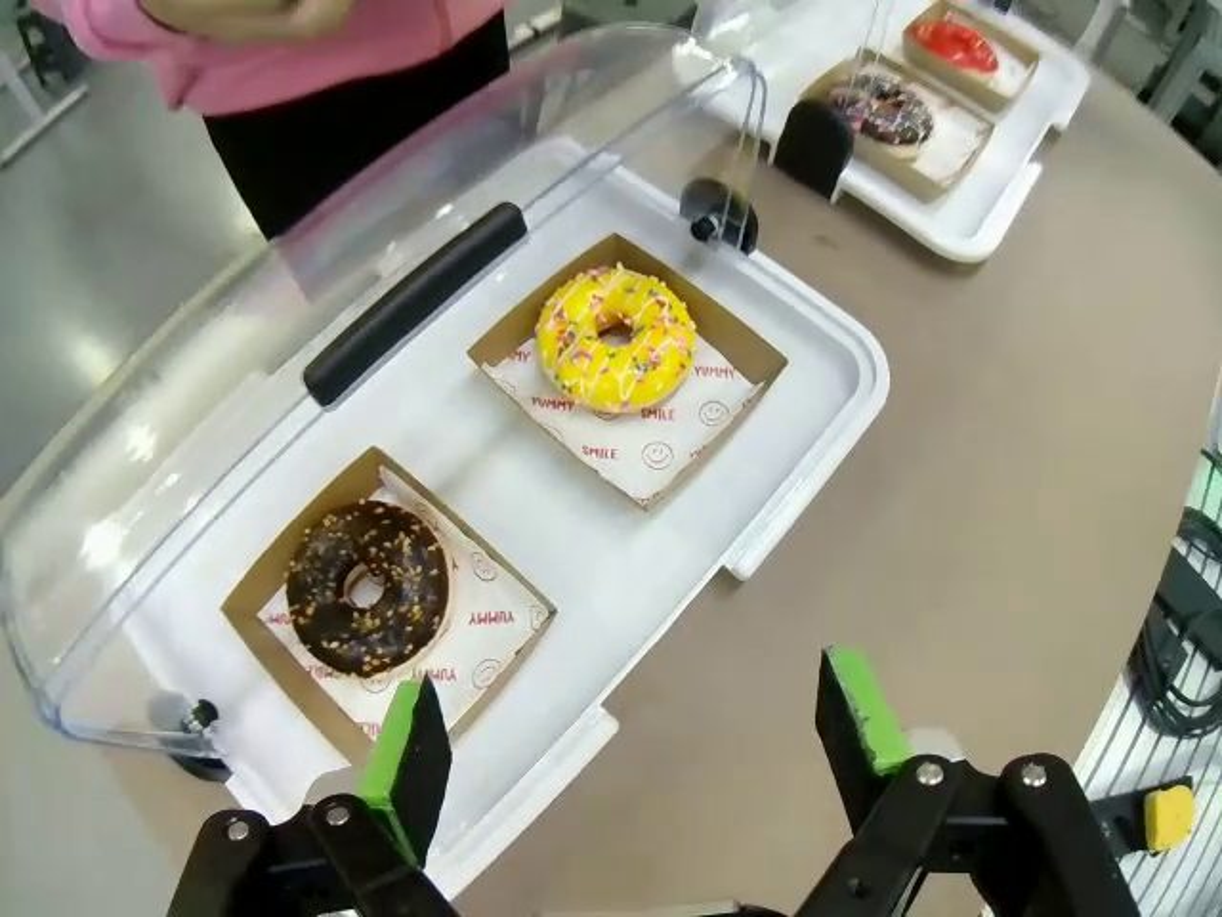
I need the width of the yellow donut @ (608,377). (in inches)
approximately 4 inches

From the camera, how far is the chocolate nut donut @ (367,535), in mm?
approximately 347 millimetres

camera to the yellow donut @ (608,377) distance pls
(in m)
approximately 0.38 metres

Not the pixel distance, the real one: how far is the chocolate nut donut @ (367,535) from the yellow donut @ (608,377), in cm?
approximately 16 centimetres

